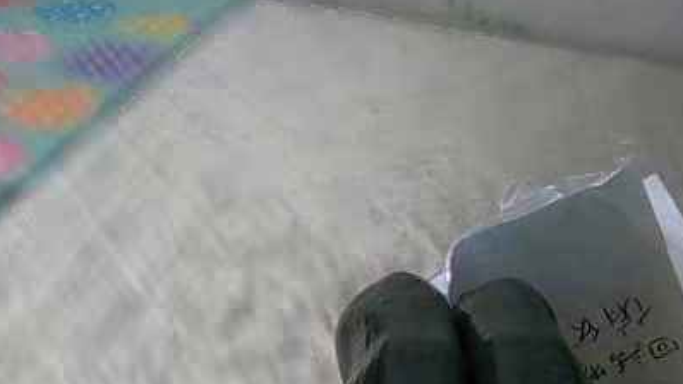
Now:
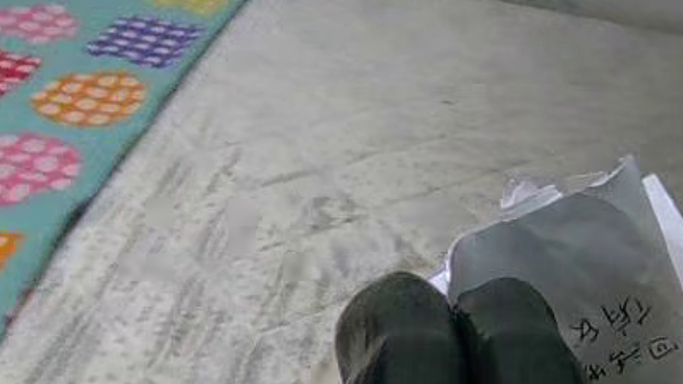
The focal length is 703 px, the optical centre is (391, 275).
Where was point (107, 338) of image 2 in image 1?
[10, 292]
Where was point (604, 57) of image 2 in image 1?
[539, 75]
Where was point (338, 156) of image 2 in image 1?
[258, 154]
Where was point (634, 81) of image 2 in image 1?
[562, 95]
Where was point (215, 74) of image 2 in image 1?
[163, 87]
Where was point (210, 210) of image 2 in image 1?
[128, 194]
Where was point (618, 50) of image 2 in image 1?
[555, 69]
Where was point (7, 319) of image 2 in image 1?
out of view
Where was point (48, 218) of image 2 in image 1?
out of view
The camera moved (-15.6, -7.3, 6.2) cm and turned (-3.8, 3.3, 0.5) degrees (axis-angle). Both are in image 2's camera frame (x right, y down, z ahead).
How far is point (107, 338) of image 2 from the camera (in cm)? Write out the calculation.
In image 1: (10, 292)
Lens distortion: small
With the camera's turn undone = (10, 292) rotated by (3.8, -3.3, -0.5) degrees = (-44, 249)
Disparity in x = -44 - 107 = -151 px
Pixels from centre = -44 - 391 = -435 px
Depth = (focal length × move right - pixels from centre × move ahead) / disparity = (703 × (-15.6) - (-435) × 6.2) / (-151) = (-10966.8 - (-2697)) / (-151) = -8269.8 / (-151) = 54.8 cm
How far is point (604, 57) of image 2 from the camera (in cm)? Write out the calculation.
In image 1: (539, 75)
Lens distortion: small
With the camera's turn undone = (539, 75) rotated by (3.8, -3.3, -0.5) degrees = (498, 25)
Disparity in x = 498 - 604 = -106 px
Pixels from centre = 498 - 391 = 107 px
Depth = (focal length × move right - pixels from centre × move ahead) / disparity = (703 × (-15.6) - 107 × 6.2) / (-106) = (-10966.8 - 663.4) / (-106) = -11630.2 / (-106) = 109.7 cm
